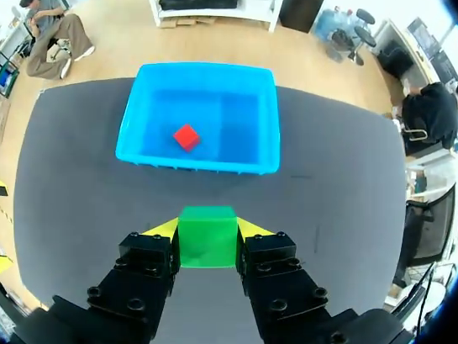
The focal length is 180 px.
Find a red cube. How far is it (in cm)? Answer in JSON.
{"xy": [186, 137], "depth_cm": 27.2}
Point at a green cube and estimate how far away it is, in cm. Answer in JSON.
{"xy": [207, 229], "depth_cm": 9.7}
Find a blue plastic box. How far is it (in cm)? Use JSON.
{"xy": [228, 101], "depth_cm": 32.0}
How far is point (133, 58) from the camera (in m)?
1.257
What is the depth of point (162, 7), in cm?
114.6
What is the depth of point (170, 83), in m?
0.303
